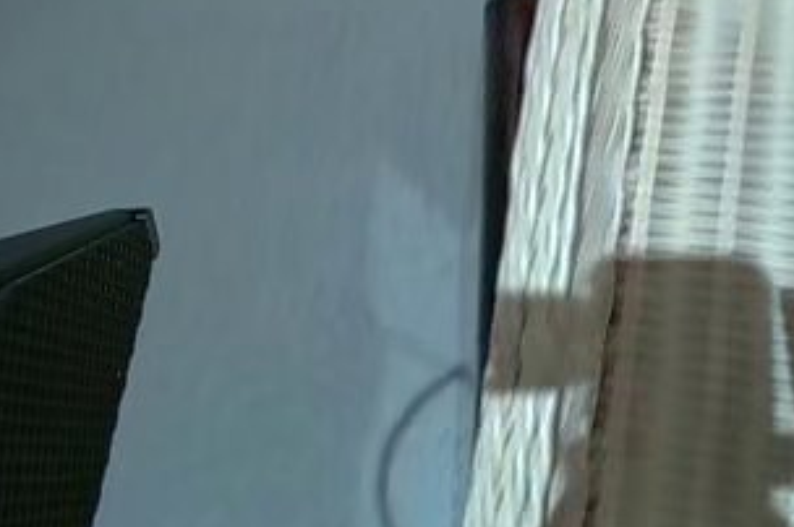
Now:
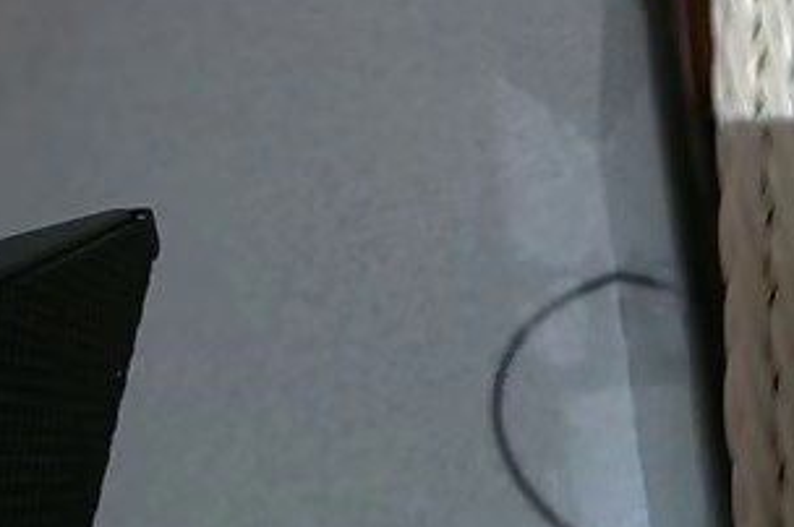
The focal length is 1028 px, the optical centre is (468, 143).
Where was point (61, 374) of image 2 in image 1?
on the gripper
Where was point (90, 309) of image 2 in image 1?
on the gripper
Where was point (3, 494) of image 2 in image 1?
on the gripper
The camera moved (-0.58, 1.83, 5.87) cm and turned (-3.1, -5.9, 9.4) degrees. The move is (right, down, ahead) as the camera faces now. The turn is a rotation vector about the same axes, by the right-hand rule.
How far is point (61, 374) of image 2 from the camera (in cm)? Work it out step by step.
In image 1: it moves with the camera, so can't triangulate
Depth ≈ 8.9 cm
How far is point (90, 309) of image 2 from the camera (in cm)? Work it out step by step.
In image 1: it moves with the camera, so can't triangulate
Depth ≈ 9.5 cm
